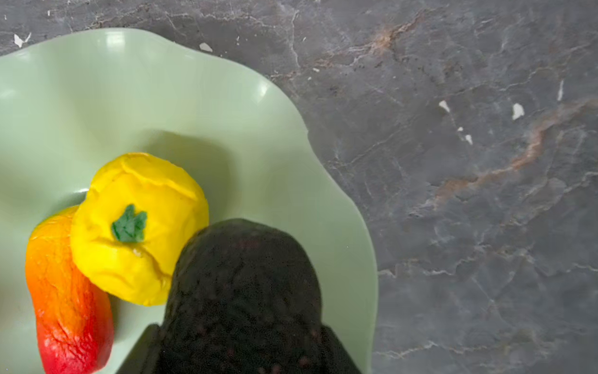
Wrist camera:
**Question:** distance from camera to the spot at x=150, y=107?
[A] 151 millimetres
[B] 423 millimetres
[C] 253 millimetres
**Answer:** A

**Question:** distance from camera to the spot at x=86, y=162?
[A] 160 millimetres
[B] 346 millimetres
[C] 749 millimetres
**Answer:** A

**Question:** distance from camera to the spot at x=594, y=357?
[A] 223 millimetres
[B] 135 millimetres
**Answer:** A

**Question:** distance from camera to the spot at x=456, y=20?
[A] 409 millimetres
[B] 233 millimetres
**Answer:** B

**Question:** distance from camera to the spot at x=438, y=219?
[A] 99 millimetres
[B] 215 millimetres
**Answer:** B

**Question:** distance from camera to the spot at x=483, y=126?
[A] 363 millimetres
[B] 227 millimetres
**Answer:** B

